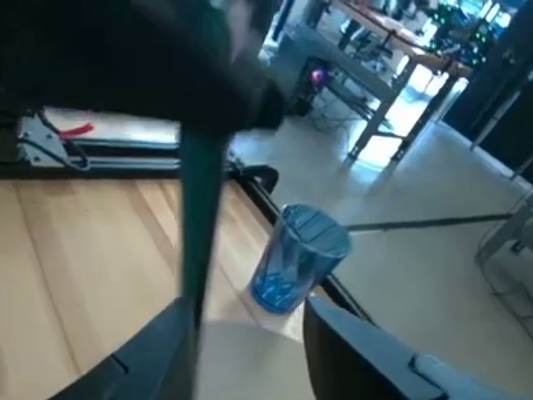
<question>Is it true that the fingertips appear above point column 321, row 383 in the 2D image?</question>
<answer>Yes.</answer>
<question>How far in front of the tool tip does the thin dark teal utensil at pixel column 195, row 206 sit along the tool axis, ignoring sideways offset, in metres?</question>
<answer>Around 0.007 metres.</answer>
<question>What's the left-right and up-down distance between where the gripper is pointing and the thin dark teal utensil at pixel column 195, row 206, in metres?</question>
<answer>Left: 0.015 metres / up: 0.027 metres.</answer>
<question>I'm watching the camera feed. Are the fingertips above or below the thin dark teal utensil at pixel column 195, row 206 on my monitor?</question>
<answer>Below.</answer>
